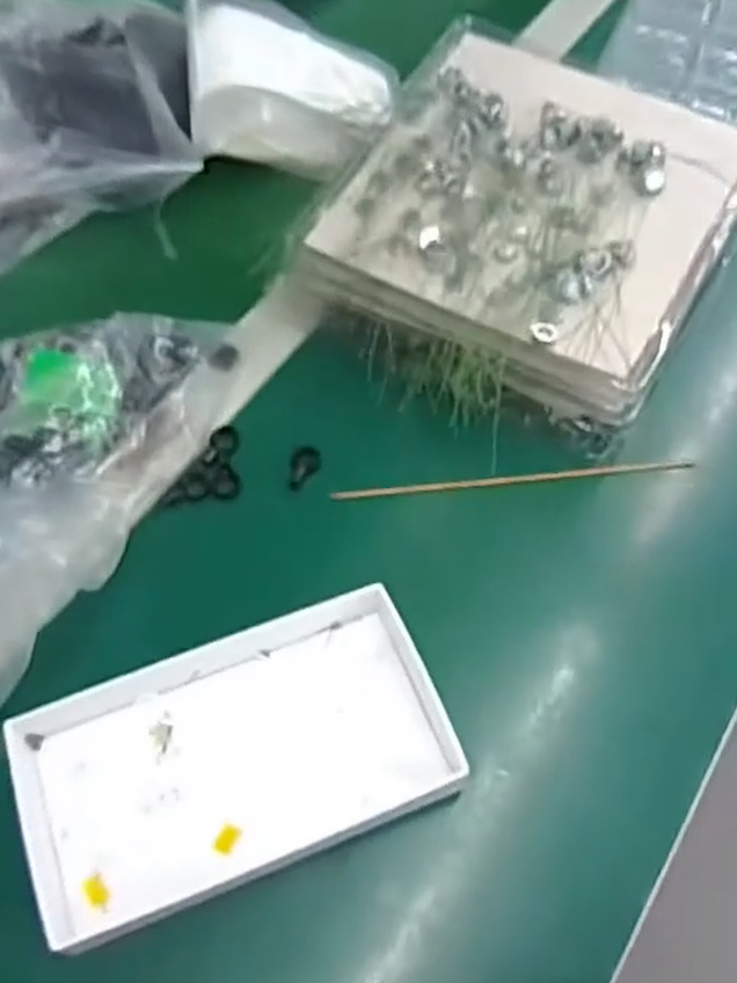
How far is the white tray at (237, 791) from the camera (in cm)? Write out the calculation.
Edge pixels: (22, 850), (436, 691)
Physical size ≈ 19.5 cm
Size in the image = √((436 − 22)² + (850 − 691)²) = 443 px
Focal length ≈ 850 px
Depth = focal length × physical size / size in the image = 850 × 19.5 / 443 = 37.4 cm
